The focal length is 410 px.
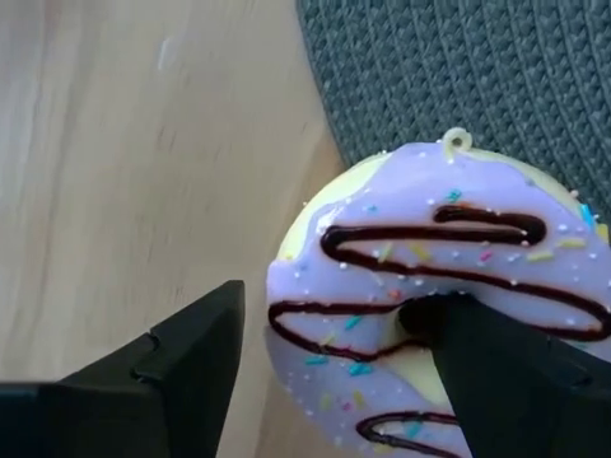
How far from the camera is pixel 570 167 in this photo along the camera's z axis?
110 millimetres

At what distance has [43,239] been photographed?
0.426 feet

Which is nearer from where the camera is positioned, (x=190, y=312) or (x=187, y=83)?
(x=190, y=312)

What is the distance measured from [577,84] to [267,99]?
0.261ft

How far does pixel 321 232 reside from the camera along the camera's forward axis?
3.42 inches

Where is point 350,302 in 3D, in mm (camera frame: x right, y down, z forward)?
(10, 16, 91)

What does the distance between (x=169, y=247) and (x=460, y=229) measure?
0.09 metres

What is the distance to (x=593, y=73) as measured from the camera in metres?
0.10

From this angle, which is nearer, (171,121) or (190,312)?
(190,312)

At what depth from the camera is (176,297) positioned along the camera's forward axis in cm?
13.2

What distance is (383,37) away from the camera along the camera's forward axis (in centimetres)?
10.5

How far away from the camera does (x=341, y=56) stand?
0.351 ft

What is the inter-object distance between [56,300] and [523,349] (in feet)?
0.45

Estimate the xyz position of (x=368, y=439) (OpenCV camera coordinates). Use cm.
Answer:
(1.6, 5.4, 10.4)

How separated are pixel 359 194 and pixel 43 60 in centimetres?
9.8

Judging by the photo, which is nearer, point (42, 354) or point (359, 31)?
point (359, 31)

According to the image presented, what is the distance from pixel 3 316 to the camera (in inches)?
5.48

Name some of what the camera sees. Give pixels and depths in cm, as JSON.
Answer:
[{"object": "purple-iced donut", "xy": [484, 260], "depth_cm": 8.5}]
